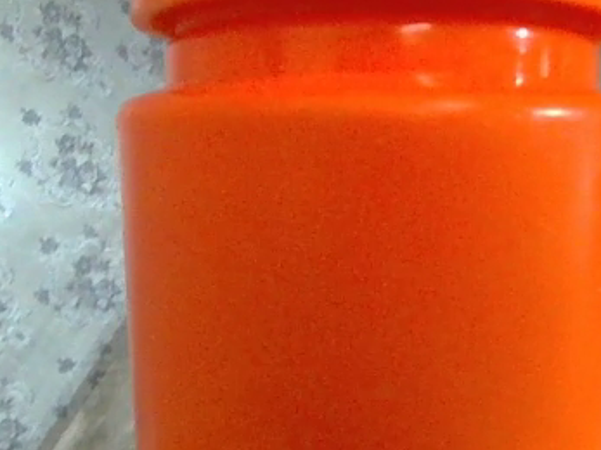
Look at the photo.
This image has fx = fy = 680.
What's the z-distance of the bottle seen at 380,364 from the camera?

0.053 m.

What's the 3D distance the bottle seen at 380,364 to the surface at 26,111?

0.463 m.

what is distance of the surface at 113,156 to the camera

0.519 m.

